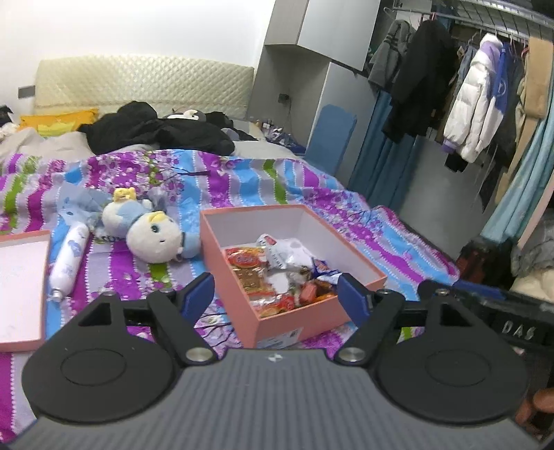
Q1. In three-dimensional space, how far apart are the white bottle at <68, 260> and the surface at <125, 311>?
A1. Just about 52.2 cm.

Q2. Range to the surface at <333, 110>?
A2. Around 192.2 cm.

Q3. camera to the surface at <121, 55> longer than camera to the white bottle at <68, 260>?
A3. yes

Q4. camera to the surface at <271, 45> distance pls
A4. The surface at <271, 45> sits about 184.6 cm away.

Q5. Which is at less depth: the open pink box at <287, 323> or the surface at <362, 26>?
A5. the open pink box at <287, 323>

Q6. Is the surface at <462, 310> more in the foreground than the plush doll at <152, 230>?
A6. yes

